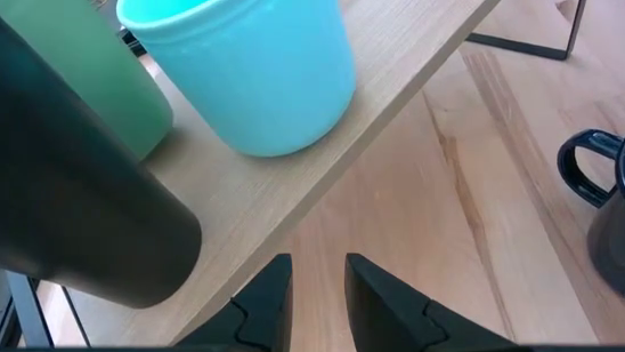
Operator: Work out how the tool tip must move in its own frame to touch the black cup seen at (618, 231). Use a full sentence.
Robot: Using the gripper's own axes, the move from the fingertips to the black cup seen at (618, 231) is 16.9 centimeters to the right, 2.3 centimeters down and 8.5 centimeters forward.
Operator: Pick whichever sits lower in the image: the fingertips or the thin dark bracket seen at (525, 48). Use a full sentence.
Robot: The fingertips are lower in the image.
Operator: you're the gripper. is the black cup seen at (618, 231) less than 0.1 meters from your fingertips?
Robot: no
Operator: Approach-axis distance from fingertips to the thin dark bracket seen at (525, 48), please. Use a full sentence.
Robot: Along the gripper's pointing direction, the thin dark bracket seen at (525, 48) lies ahead of the fingertips by 28.6 centimeters.
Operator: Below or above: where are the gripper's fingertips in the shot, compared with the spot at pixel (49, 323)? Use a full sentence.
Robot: The gripper's fingertips appear above the spot at pixel (49, 323) in the shot.
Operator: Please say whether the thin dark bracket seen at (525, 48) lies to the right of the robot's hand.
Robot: yes
